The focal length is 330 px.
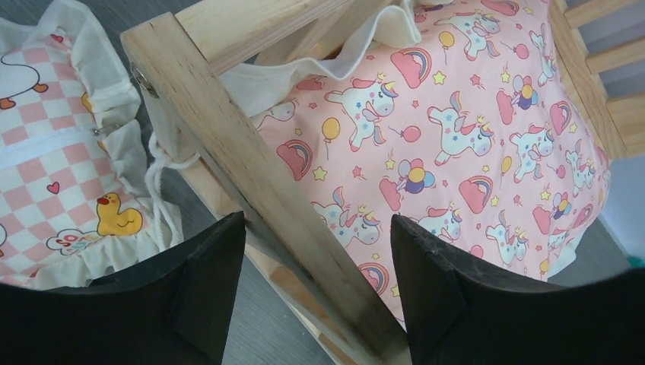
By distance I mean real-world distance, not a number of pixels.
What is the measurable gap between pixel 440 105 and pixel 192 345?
9.96 inches

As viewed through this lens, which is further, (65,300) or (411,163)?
(411,163)

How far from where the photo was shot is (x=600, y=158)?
370 millimetres

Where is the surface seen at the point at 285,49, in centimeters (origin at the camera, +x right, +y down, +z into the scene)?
(-2.0, -7.5, 18.0)

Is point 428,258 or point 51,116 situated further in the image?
point 51,116

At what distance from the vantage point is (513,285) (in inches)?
2.68

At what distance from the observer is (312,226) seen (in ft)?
0.35

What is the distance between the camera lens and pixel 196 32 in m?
0.10

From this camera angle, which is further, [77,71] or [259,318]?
[259,318]

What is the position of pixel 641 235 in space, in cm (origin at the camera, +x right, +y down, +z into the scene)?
(64.4, 10.2, 65.7)

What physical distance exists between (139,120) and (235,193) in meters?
0.30

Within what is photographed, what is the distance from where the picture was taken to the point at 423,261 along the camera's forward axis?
0.326ft

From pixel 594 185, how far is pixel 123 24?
552mm

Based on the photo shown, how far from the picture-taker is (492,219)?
0.31m

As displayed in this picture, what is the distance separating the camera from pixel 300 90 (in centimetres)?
24.8

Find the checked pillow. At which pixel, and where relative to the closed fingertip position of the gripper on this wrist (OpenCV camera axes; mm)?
(46, 152), offset (-217, -44, 110)

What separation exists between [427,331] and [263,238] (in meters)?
0.06

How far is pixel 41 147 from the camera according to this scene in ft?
0.85
